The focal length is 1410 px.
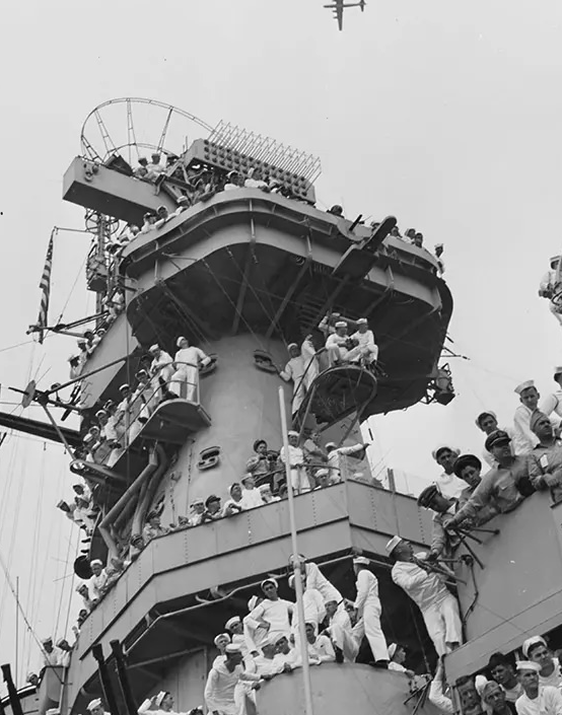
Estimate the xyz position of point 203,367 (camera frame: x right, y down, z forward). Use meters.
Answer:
(-1.38, 0.18, 25.09)

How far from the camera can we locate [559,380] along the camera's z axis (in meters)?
15.8

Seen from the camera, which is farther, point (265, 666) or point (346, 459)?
point (346, 459)

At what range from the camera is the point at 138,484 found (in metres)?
25.5

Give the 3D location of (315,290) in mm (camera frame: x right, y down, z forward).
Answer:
(648, -1239, 26045)

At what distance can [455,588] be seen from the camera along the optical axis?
16.3 m

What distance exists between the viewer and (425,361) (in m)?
27.4

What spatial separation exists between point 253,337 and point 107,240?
25.3 feet

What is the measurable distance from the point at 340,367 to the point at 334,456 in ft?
6.62

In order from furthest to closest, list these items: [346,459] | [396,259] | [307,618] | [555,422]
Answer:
[396,259]
[346,459]
[307,618]
[555,422]

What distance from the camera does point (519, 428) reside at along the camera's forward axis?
15.9 meters

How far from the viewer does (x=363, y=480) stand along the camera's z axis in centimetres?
2157

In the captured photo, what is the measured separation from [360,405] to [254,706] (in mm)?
7771

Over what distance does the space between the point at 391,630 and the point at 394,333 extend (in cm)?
754

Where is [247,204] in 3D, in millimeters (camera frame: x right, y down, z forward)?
(-611, -2756, 25295)

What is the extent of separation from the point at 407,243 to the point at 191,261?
4.14 metres

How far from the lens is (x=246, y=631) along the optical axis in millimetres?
18680

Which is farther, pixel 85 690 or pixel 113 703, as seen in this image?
pixel 85 690

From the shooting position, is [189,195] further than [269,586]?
Yes

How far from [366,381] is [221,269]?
3458 mm

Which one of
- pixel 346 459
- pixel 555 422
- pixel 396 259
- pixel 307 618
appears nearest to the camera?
pixel 555 422

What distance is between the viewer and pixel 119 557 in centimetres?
2496

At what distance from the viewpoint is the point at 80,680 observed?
2296 cm
